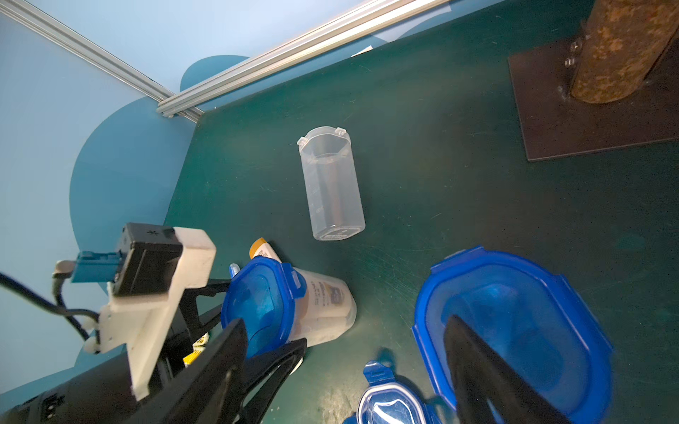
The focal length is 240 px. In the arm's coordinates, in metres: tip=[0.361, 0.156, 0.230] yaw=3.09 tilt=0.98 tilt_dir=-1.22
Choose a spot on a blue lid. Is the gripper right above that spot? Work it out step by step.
Blue lid: pixel (520, 305)
Going straight down, the gripper lands at: (439, 318)
Error right in the image ≈ 0.068 m
Error up in the image ≈ 0.010 m
Image right, in the arm's axes = (cos(yaw), sin(yaw)) = (cos(3.09), sin(3.09)) = (-0.999, 0.052)
Image up, in the arm's axes = (-sin(yaw), cos(yaw)) = (-0.052, -0.999)
Move = error right * image right + error up * image up = 0.068 * (-0.999, 0.052) + 0.010 * (-0.052, -0.999) = (-0.068, -0.006) m
New position = tip + move = (0.361, 0.156) + (-0.068, -0.006) = (0.293, 0.150) m
Distance to move = sqrt((-0.068)^2 + (-0.006)^2) = 0.068 m
Lined up (within 0.02 m)? 0.068 >= 0.02, so no
